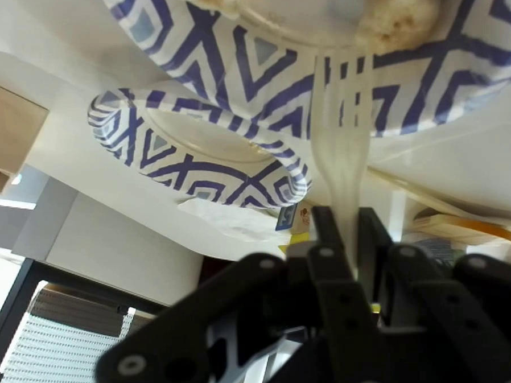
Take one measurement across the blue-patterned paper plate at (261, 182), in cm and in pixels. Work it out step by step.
Real size ~ 14.3 cm
Edge pixels: (97, 97), (300, 200)
Apparent size = sqrt((300 - 97)**2 + (200 - 97)**2) = 228 px
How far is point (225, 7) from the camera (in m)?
0.178
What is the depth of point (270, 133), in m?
0.219
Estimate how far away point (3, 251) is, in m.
1.180
